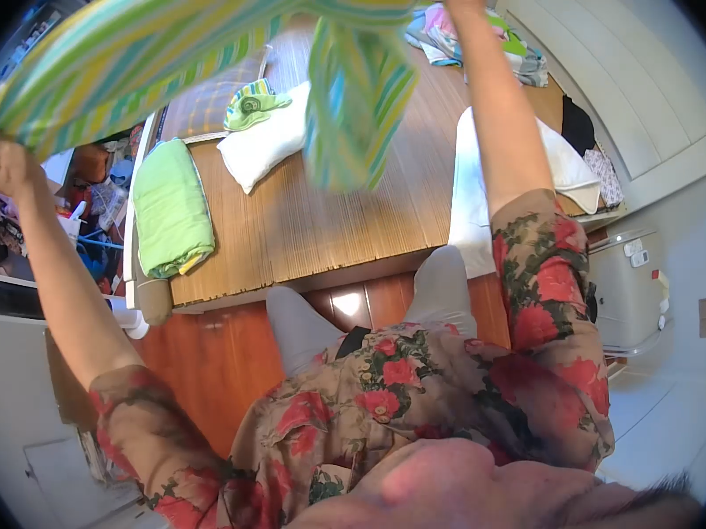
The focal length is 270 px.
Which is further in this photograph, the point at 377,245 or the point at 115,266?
the point at 115,266

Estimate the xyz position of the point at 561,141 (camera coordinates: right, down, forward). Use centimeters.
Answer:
(76.0, -46.4, 70.1)

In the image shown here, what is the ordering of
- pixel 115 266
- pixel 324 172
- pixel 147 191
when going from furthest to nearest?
pixel 115 266 > pixel 147 191 > pixel 324 172

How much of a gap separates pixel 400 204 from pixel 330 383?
1.865 feet

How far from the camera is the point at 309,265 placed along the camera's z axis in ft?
2.447

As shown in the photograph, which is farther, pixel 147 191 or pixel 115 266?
pixel 115 266

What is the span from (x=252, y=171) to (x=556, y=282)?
2.663 feet

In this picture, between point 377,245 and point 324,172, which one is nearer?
point 324,172

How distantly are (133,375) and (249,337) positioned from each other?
1.000 meters

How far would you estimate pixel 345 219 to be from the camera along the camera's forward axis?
0.765 metres

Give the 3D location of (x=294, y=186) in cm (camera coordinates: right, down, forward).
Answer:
(-18.0, -24.1, 80.4)

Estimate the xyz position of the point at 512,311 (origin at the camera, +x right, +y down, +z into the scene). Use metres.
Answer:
(0.149, 0.043, 0.220)

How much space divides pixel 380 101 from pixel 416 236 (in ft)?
1.231

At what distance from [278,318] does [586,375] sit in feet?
2.153

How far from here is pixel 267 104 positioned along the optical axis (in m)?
0.776

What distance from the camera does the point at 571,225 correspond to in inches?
7.54

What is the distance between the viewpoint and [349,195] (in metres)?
0.775

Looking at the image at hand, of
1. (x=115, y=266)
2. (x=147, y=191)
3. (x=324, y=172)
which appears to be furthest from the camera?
(x=115, y=266)

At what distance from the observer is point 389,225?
2.471 ft

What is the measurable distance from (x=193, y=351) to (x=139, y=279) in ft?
1.793

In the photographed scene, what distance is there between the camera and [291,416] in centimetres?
24.9

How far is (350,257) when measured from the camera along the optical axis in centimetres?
74.3

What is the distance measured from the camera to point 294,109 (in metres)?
0.781
